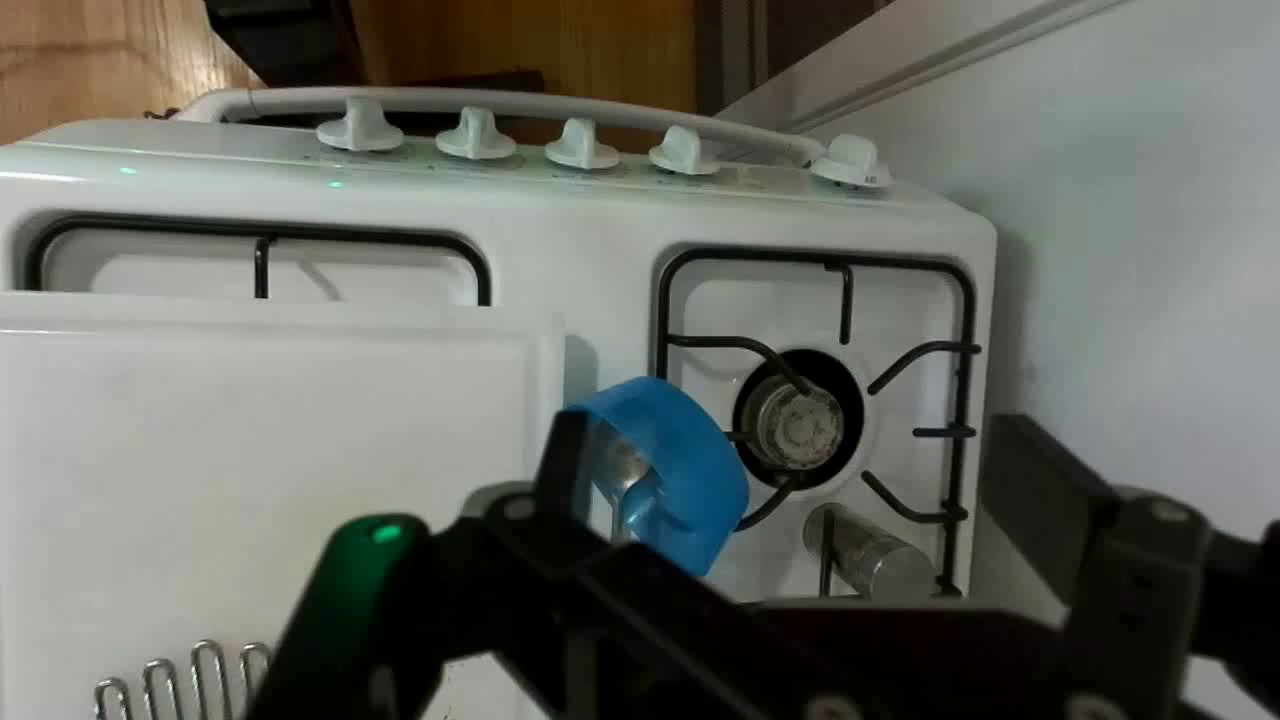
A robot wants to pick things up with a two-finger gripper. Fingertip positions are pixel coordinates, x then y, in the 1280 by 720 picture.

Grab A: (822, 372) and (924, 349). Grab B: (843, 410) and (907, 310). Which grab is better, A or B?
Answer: B

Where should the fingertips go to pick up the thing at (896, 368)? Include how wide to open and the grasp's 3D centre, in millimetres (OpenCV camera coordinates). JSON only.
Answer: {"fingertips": [[922, 379], [930, 302]], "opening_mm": 54, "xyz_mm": [195, -15, 509]}

